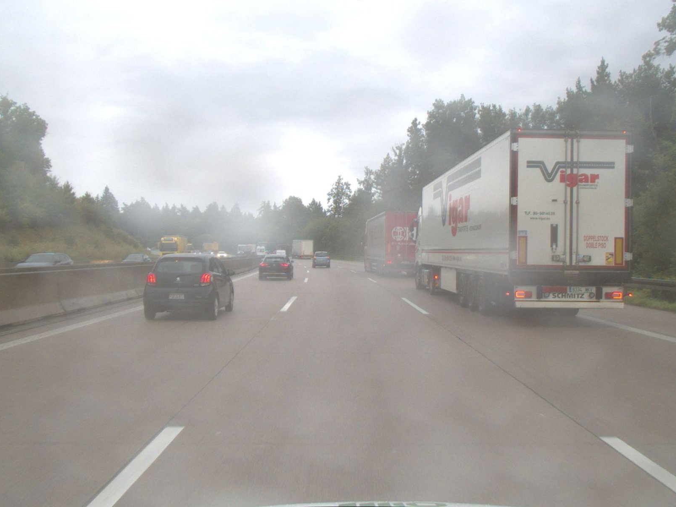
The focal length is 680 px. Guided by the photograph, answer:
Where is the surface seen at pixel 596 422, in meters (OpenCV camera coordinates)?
(2.38, 1.48, 6.22)

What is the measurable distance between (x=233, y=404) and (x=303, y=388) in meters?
1.12

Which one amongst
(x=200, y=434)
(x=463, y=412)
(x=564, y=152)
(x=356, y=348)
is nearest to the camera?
(x=200, y=434)

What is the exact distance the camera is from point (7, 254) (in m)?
61.6

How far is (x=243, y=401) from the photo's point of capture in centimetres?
713

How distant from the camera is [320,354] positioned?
10469 millimetres

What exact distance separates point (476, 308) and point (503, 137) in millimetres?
3272

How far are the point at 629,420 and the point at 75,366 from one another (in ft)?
22.8

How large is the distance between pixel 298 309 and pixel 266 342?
23.9ft

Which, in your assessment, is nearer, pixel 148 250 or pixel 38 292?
pixel 148 250

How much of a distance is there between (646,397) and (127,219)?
33.0ft

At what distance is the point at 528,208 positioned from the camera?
13.3 metres

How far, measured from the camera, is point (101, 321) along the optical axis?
50.6ft

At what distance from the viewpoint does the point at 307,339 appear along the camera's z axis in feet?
39.8

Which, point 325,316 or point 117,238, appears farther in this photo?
point 325,316

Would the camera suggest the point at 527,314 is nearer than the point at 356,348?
No

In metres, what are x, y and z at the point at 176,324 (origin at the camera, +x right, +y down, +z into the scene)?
(-3.46, 1.45, 14.77)

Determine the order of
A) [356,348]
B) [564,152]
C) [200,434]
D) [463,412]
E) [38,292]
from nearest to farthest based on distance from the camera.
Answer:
[200,434], [463,412], [356,348], [564,152], [38,292]

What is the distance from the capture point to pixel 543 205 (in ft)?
44.0

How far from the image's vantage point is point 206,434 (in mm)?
5727

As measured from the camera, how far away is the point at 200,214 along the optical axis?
45.2 ft

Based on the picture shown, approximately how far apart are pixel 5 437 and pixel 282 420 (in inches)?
91.2

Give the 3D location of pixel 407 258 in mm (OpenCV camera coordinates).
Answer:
(4203, 269, 41306)
